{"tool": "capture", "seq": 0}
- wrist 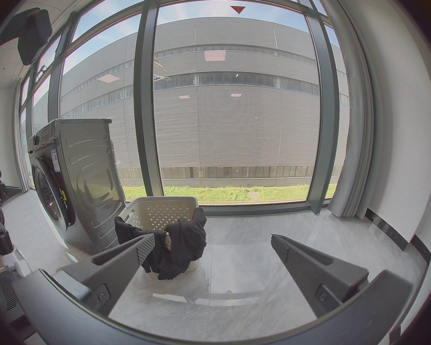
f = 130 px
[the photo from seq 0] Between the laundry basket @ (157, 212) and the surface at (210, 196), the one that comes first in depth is the laundry basket @ (157, 212).
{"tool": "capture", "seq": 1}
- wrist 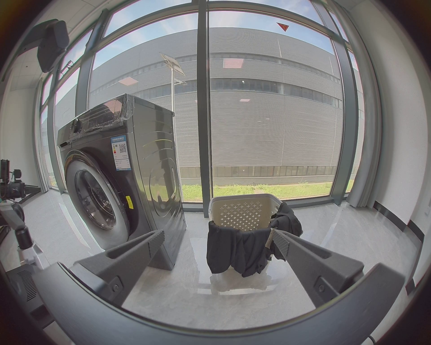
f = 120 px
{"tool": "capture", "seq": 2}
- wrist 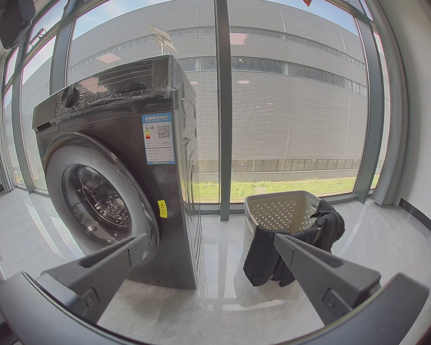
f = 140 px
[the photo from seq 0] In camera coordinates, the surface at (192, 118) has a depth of 88.8 centimeters.
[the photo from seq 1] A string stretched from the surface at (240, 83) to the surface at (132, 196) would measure 100.0 centimeters.
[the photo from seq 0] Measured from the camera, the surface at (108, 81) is 74.7 centimeters away.
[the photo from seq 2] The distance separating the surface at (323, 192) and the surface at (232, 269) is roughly 109.3 centimeters.
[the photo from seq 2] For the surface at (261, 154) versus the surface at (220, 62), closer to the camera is the surface at (220, 62).
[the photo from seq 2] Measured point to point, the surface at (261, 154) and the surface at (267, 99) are 38.7 centimeters apart.
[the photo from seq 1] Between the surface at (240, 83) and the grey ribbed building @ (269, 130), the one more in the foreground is the surface at (240, 83).
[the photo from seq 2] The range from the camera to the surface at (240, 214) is 106.0 centimeters.
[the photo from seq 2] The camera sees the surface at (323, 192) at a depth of 110.5 centimeters.
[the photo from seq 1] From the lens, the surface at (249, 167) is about 99.1 centimeters away.
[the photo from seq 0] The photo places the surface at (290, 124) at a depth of 90.4 centimeters.
